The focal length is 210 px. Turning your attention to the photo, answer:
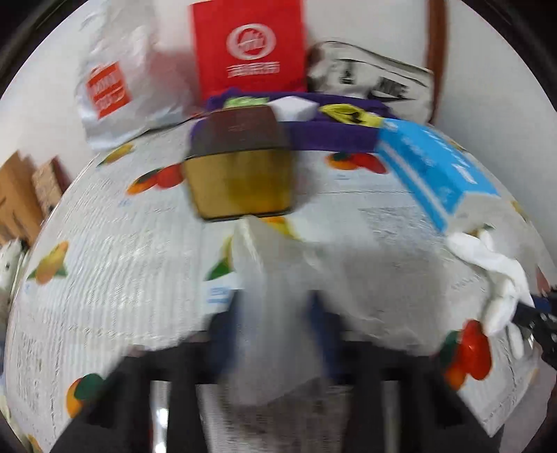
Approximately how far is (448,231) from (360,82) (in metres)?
0.38

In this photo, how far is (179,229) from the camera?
169 millimetres

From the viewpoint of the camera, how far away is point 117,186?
8.71 inches

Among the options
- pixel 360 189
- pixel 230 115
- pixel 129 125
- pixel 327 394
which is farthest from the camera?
pixel 129 125

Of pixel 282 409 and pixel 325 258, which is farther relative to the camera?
pixel 325 258

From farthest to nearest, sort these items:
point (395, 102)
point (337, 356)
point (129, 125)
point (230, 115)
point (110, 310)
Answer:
1. point (395, 102)
2. point (129, 125)
3. point (230, 115)
4. point (110, 310)
5. point (337, 356)

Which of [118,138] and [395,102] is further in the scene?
[395,102]

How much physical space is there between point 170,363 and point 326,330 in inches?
2.48

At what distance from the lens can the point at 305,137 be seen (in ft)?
0.79

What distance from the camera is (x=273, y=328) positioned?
0.11 metres

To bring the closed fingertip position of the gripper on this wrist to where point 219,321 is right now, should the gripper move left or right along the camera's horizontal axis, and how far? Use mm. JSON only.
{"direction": "left", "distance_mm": 24}

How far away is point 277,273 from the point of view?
0.13 metres

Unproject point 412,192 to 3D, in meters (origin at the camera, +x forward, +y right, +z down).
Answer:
(0.200, 0.153, -0.055)

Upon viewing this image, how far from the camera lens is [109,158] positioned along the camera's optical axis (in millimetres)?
285

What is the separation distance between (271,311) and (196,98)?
0.46 m

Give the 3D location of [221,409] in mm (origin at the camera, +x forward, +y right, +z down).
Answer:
(85, -28, 88)

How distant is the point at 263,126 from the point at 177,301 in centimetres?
14.6

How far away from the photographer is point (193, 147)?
13.8 cm

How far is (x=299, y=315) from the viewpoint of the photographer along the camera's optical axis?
11.7 cm

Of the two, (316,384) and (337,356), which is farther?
(316,384)

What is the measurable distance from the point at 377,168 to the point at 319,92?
0.32 m

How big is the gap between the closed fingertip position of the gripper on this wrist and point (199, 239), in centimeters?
7.6

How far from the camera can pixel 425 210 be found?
181 millimetres

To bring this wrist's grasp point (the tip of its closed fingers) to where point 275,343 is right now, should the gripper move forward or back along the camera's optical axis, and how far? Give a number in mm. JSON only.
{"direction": "back", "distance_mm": 23}

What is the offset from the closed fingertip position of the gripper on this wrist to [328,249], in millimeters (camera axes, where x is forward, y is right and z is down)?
(22, 39, -29)

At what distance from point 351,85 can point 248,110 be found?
0.33 meters

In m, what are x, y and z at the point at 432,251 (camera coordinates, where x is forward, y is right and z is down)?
(0.149, 0.136, 0.008)
